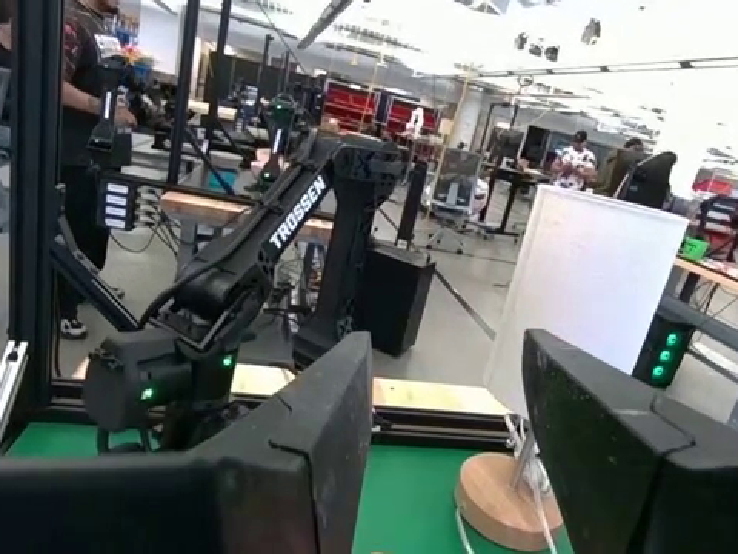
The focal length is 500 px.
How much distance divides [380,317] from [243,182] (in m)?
1.120

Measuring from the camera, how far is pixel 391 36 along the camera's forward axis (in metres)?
4.546

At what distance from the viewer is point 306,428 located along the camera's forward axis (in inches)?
2.60

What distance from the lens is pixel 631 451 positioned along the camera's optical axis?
0.063 meters

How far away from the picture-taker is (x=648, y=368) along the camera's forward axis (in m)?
3.245

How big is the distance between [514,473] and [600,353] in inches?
8.87

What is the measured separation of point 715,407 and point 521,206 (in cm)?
281.1

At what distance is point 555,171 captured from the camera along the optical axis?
4.751m

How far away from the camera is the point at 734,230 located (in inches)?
135.07

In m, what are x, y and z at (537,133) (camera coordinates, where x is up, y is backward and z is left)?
(1.434, -4.889, -1.683)

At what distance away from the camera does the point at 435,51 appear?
463.9cm

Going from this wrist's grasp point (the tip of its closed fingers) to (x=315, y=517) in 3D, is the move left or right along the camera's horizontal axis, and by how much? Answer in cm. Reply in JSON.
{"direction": "left", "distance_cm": 2.3}

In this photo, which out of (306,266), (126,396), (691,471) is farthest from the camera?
(306,266)

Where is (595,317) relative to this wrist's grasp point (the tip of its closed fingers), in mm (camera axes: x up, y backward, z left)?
(-24, -388, -215)

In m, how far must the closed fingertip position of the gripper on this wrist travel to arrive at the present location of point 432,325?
3.360

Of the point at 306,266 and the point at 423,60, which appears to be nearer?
the point at 306,266

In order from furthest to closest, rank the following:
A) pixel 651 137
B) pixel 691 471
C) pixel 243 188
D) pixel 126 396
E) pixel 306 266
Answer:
pixel 651 137, pixel 306 266, pixel 243 188, pixel 126 396, pixel 691 471

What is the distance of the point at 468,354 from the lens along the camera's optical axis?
3102mm

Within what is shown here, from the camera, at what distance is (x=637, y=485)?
0.062 m

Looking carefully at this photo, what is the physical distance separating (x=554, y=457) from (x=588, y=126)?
5.381 m

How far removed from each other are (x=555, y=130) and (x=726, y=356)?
2642mm

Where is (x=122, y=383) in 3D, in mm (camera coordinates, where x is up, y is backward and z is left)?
(-84, -403, 194)

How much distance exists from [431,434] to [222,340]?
0.408 metres

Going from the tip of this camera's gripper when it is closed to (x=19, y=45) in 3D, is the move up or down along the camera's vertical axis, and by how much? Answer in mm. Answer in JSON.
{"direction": "up", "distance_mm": 242}

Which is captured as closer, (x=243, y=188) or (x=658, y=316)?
(x=243, y=188)

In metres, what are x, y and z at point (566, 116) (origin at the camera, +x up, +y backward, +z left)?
(1.593, -4.837, -1.962)

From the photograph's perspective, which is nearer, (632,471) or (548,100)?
(632,471)
